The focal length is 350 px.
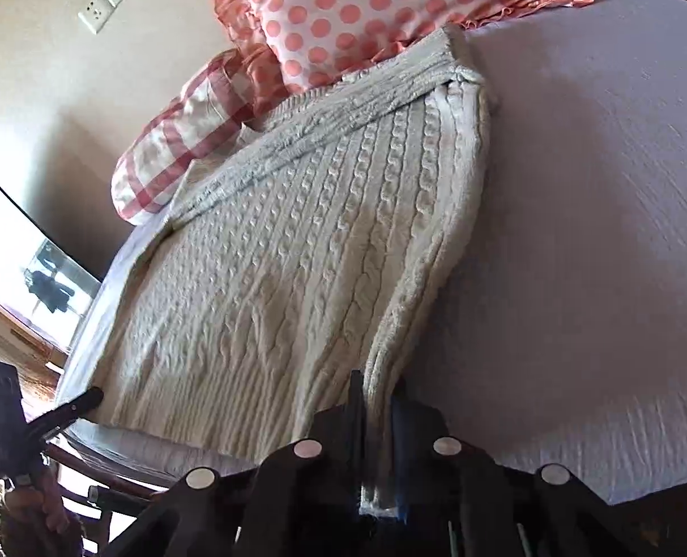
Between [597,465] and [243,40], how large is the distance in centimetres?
61.4

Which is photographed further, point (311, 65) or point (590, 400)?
point (311, 65)

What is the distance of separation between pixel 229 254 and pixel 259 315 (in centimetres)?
9.7

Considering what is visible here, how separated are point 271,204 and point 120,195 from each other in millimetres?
475

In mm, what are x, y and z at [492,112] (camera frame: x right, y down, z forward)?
(100, -117, 207)

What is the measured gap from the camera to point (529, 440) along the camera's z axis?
9.7cm

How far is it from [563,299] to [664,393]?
0.056m

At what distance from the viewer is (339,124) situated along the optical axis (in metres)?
0.292

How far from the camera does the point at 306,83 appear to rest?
0.460 metres

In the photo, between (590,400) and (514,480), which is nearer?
(514,480)

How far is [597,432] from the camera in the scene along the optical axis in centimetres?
8.4

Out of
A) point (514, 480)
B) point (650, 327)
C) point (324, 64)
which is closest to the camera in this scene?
point (514, 480)

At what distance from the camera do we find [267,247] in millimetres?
255

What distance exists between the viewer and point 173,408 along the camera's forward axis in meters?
0.220

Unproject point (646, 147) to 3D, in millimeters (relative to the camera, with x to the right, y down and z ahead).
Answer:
(155, -72, 121)

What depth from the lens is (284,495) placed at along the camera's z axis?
61mm

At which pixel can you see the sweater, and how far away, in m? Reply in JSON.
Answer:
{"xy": [286, 276], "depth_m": 0.220}

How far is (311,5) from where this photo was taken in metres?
0.370
